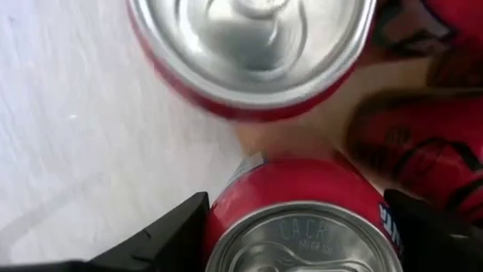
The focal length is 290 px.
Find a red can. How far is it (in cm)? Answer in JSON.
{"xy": [302, 256], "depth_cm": 7.6}
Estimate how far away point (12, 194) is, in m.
0.227
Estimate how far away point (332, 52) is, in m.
0.061
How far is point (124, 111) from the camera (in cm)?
21.8
